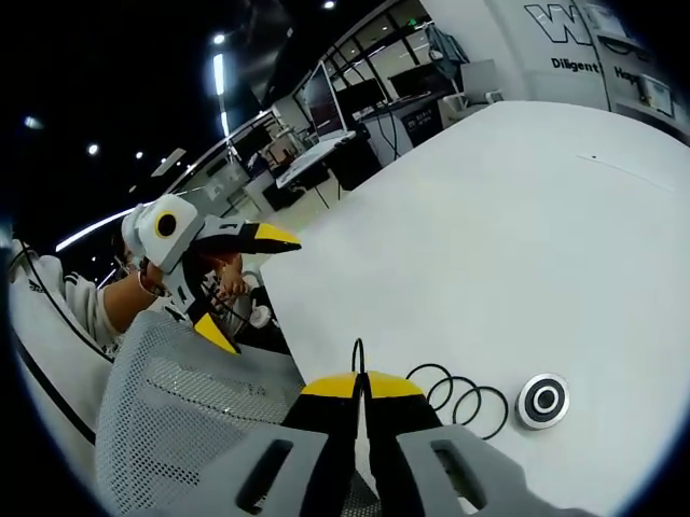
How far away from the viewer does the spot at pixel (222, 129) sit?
380.7 cm.

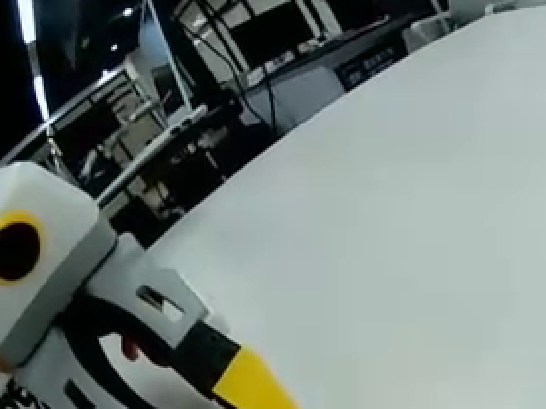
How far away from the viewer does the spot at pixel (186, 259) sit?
45.2 cm.

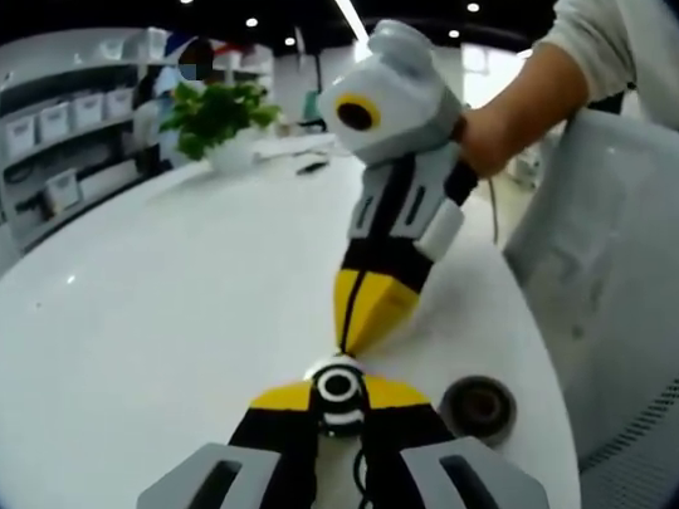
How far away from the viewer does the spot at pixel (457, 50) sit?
360.7 cm.

